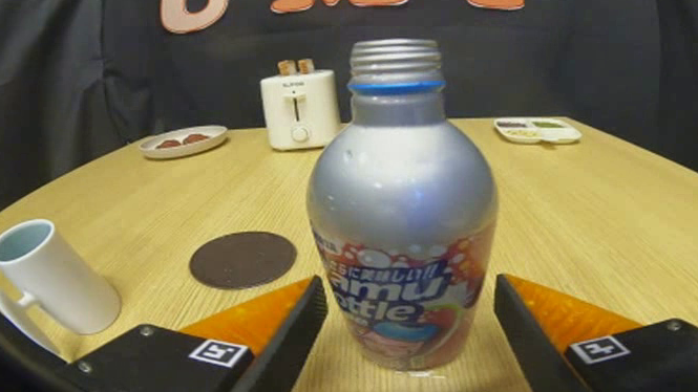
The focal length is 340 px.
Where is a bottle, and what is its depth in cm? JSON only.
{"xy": [402, 215], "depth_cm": 9.5}
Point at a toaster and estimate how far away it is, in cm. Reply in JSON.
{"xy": [299, 108], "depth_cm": 56.3}
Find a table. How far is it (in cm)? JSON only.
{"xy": [642, 215], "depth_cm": 29.8}
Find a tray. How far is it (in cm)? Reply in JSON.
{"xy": [537, 131], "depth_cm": 61.9}
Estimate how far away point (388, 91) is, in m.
0.095
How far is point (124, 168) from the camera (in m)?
0.522
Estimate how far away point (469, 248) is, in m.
0.106
